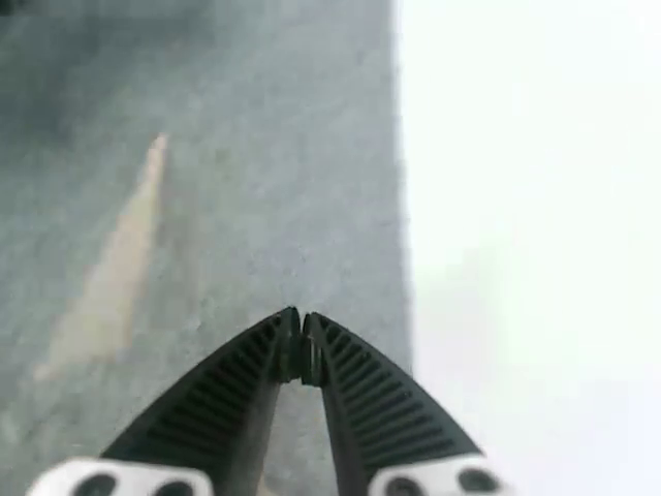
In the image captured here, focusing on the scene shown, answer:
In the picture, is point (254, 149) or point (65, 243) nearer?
point (65, 243)

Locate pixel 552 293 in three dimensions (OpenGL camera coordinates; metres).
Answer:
(0.152, -0.033, -0.338)

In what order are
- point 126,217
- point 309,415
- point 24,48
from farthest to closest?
point 309,415, point 126,217, point 24,48

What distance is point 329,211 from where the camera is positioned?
360 millimetres

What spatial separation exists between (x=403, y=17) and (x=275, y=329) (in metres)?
0.35

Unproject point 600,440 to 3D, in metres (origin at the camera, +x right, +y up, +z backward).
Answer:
(0.183, -0.136, -0.331)

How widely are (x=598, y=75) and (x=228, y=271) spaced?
0.27 meters

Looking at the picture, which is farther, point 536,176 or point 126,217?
point 536,176

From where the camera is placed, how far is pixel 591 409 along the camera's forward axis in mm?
331

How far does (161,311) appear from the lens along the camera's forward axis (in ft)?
0.92

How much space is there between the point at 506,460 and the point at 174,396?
14.80 inches

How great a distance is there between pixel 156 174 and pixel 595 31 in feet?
0.92

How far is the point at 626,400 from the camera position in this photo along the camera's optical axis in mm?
312

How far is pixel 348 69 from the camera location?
0.36 m

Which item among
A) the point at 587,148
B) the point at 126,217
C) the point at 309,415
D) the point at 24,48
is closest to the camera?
the point at 24,48

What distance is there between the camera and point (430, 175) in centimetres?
39.9

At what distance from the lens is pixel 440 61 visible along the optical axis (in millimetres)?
374

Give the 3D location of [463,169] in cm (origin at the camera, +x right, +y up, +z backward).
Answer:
(9.8, 6.3, -37.4)

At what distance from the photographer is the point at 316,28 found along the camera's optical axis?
336mm

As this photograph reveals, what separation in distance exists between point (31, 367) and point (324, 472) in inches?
9.28

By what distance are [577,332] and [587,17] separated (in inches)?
8.14

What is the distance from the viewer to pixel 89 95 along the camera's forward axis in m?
0.24

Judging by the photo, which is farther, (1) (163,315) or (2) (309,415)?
(2) (309,415)
